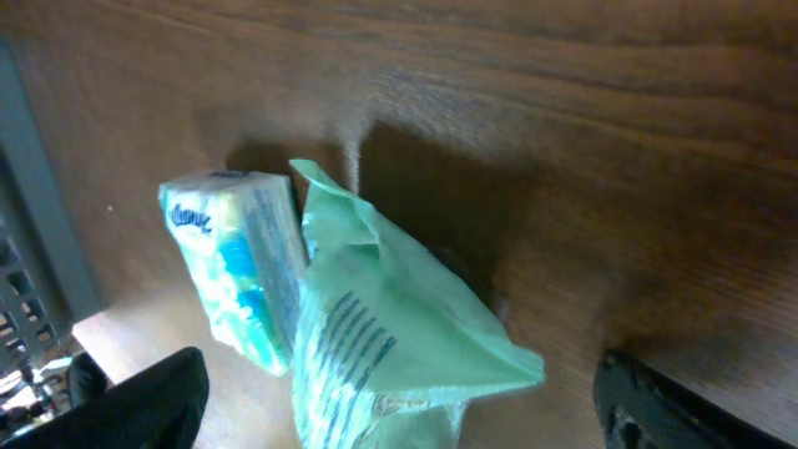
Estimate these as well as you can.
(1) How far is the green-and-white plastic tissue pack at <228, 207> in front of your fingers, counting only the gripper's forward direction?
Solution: 5 cm.
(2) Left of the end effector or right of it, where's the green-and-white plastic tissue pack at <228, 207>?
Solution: Left.
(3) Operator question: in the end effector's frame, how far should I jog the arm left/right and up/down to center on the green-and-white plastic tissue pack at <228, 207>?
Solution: Left 5 cm / up 2 cm.
